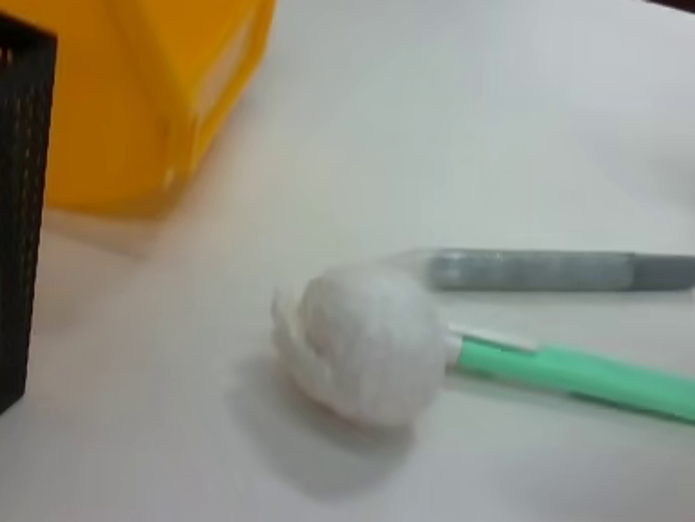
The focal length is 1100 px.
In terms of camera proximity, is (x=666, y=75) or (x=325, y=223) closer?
(x=325, y=223)

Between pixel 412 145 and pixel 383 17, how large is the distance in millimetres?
140

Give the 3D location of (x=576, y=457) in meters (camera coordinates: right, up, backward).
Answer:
(0.066, -0.057, -0.328)

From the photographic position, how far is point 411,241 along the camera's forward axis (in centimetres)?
40.6

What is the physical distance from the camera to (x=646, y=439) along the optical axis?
344mm

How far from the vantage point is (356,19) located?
0.57 meters

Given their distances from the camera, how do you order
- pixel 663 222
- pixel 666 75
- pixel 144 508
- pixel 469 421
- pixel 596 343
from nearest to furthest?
1. pixel 144 508
2. pixel 469 421
3. pixel 596 343
4. pixel 663 222
5. pixel 666 75

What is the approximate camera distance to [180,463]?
0.28 metres

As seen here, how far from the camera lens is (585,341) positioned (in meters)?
0.38

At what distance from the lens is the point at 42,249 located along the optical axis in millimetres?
347

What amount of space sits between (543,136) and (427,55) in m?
0.08

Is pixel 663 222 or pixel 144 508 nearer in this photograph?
pixel 144 508

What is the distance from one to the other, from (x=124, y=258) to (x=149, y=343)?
0.04 m

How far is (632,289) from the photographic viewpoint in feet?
1.35

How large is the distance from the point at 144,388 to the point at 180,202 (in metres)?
0.10

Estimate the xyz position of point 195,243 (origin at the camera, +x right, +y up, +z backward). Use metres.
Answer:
(-0.051, 0.006, -0.371)

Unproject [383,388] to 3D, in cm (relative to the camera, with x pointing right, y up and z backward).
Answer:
(1.0, -3.4, -29.8)

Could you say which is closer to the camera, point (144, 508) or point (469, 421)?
point (144, 508)

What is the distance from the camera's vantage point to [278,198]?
1.343 feet

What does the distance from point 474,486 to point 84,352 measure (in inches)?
4.55

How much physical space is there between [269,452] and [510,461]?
0.234 ft

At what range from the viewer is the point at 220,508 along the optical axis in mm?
274

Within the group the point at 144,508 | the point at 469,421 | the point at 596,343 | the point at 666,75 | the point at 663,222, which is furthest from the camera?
the point at 666,75
